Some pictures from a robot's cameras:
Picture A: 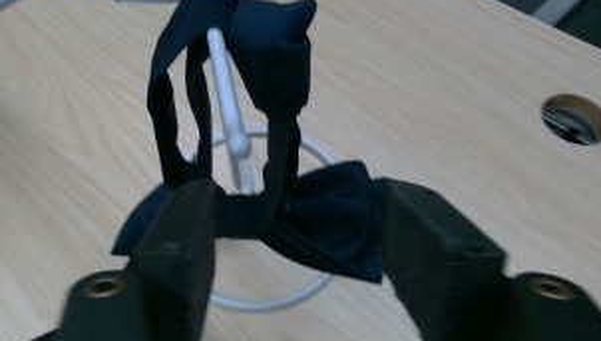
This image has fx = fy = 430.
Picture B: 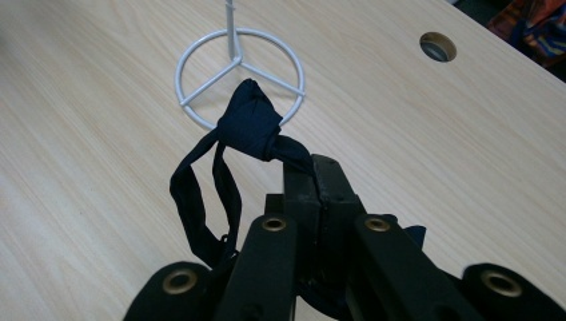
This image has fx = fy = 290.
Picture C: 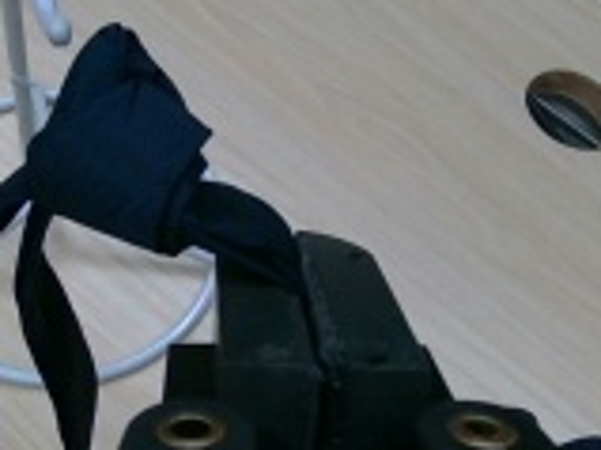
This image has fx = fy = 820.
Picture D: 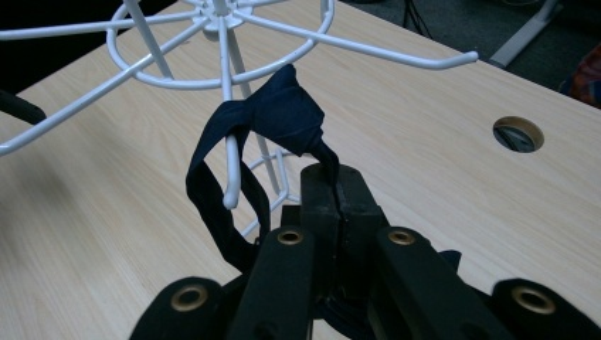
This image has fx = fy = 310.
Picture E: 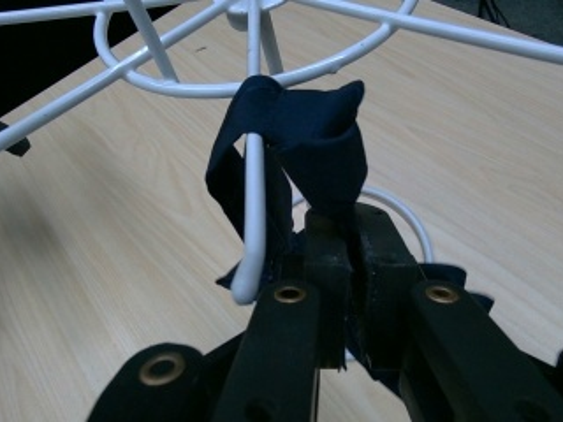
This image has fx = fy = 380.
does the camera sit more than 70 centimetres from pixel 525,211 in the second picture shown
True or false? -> false
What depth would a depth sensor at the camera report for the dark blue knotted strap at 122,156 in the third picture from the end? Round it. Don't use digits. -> nine centimetres
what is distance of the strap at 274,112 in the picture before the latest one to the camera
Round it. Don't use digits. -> nine centimetres
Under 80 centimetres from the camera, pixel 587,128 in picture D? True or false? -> true
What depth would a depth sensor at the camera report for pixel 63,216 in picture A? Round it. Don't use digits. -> twenty-nine centimetres
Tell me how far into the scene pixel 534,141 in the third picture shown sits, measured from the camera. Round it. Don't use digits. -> forty-one centimetres
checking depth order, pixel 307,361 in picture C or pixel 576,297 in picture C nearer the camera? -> pixel 307,361 in picture C
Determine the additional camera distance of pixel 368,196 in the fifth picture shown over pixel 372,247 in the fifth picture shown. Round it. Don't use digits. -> twenty-three centimetres
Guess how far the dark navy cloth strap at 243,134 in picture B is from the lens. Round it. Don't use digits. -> ten centimetres
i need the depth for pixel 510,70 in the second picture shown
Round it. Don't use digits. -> thirty-seven centimetres
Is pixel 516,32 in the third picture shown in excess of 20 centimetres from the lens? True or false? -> true
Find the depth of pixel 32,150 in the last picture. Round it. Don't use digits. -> forty-three centimetres
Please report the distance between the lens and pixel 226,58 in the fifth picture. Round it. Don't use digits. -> forty-four centimetres
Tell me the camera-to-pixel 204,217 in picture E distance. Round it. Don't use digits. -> thirty-three centimetres
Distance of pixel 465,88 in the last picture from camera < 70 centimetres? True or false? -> true
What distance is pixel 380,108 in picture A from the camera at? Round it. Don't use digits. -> thirty-five centimetres
